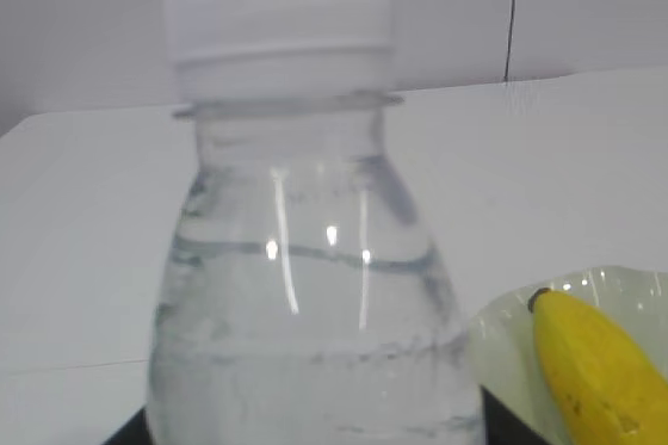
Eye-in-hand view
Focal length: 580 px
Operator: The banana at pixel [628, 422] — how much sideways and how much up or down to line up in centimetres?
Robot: right: 10.5; down: 4.9
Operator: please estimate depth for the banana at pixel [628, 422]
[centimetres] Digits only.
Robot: 20.1
